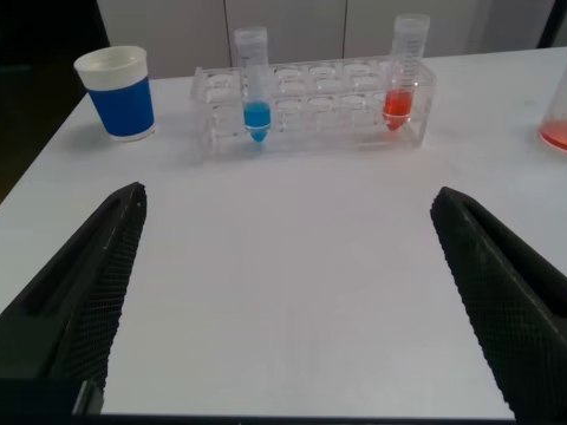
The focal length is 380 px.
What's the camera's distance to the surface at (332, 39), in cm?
131.9

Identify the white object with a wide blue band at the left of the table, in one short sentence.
It is a disposable cup.

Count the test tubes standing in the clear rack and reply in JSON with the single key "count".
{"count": 2}

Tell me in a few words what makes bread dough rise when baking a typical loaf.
Gas produced by yeast

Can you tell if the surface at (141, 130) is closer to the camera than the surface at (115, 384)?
no

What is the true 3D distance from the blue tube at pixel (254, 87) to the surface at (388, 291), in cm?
23.3

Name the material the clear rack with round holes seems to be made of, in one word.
Plastic

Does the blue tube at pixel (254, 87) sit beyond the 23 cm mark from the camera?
yes

